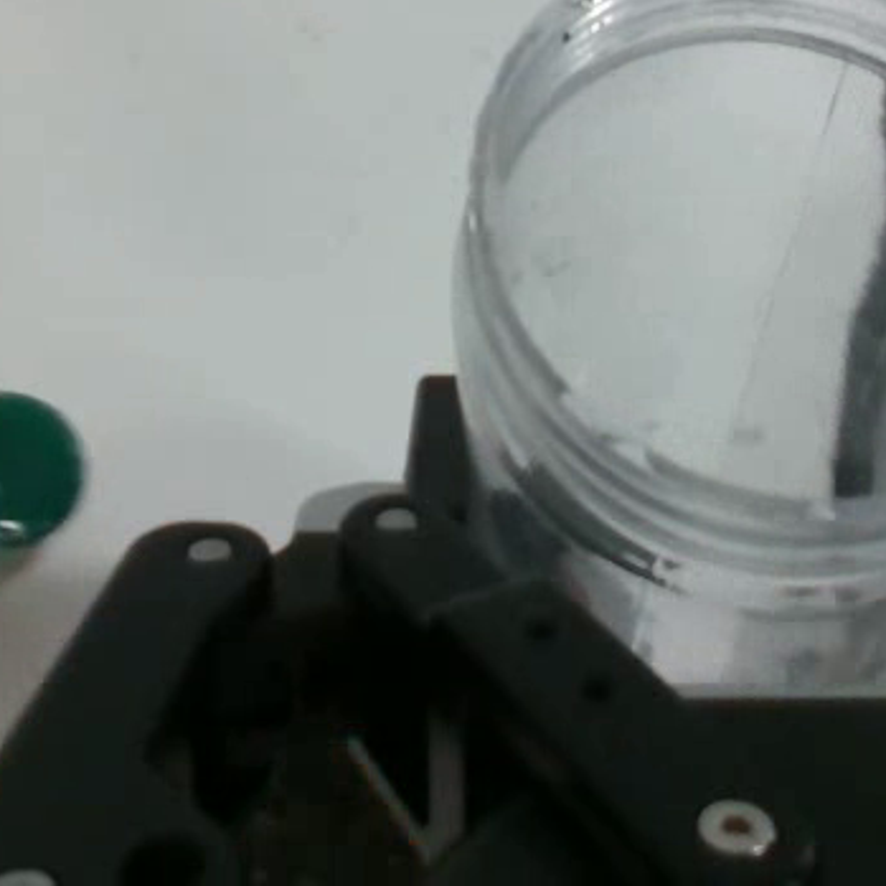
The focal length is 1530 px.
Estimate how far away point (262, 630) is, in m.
0.14
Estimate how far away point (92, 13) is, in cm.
53.9
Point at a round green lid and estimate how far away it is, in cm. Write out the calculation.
Pixel: (1, 455)
Opposite edges: (1, 394), (1, 544)
Apparent size = 544 - 394 = 150 px
True size ≈ 3.5 cm
Depth = focal length · true size / apparent size = 1530 · 3.5 / 150 = 35.7 cm
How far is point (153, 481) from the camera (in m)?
0.48
